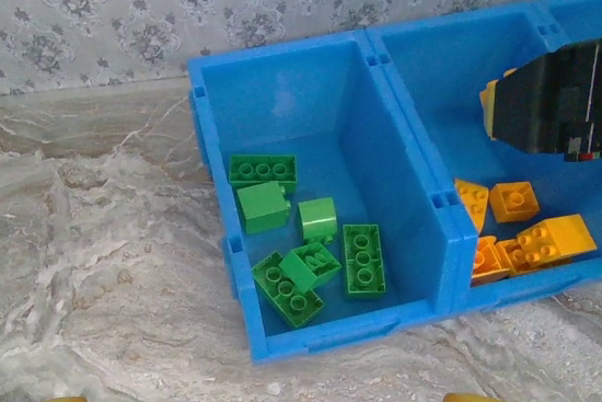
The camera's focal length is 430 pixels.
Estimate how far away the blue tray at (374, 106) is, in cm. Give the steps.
Actual size ≈ 24.7 cm
Edge pixels: (391, 24), (443, 317)
Size in the image = sqrt((443 - 391)^2 + (317 - 24)^2) = 298 px
Depth = focal length * actual size / size in the image = 430 * 24.7 / 298 = 35.6 cm
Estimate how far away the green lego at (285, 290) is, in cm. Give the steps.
Actual size ≈ 6.5 cm
Edge pixels: (260, 262), (310, 318)
Size in the image = sqrt((310 - 260)^2 + (318 - 262)^2) = 75 px
Depth = focal length * actual size / size in the image = 430 * 6.5 / 75 = 37.3 cm
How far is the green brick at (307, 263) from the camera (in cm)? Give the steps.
Actual size ≈ 3.8 cm
Edge pixels: (294, 249), (325, 282)
Size in the image = sqrt((325 - 294)^2 + (282 - 249)^2) = 45 px
Depth = focal length * actual size / size in the image = 430 * 3.8 / 45 = 36.3 cm
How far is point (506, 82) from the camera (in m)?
0.287
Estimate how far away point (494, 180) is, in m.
0.427
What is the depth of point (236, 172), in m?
0.417
